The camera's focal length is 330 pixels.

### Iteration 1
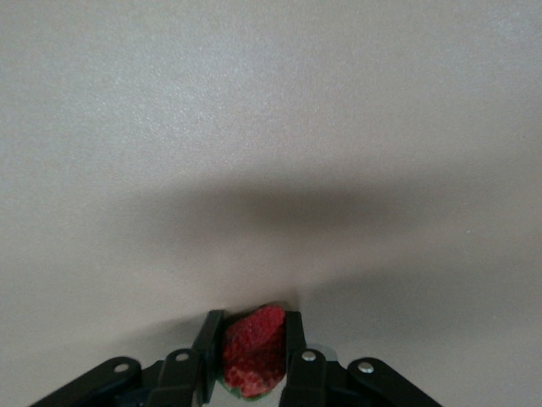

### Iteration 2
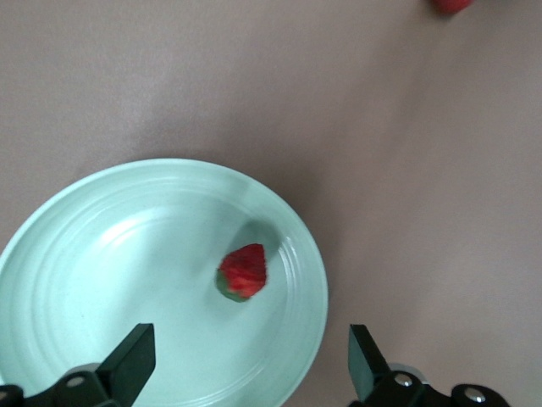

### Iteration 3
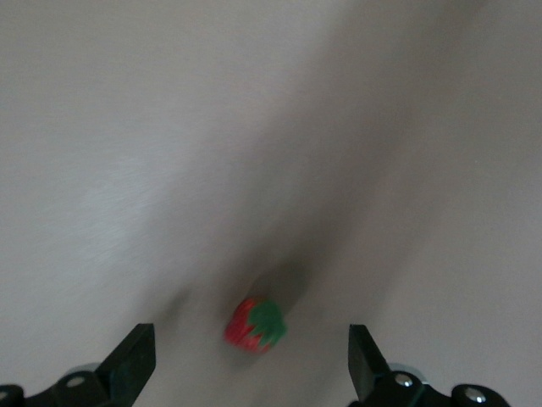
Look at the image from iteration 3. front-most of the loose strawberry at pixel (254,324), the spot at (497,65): loose strawberry at pixel (254,324)
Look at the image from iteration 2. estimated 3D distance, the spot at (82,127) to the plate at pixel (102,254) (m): 0.077
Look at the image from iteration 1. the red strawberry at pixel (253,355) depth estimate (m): 0.132
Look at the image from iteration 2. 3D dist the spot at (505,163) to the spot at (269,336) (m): 0.234
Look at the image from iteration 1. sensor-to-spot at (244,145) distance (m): 0.140
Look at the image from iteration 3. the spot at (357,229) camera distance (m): 0.225
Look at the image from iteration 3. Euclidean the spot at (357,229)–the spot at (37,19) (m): 0.231
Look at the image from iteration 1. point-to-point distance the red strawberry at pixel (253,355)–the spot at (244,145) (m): 0.086
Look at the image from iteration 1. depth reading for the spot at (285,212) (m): 0.145
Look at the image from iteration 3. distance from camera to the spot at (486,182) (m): 0.247
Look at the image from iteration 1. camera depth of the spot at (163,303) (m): 0.149
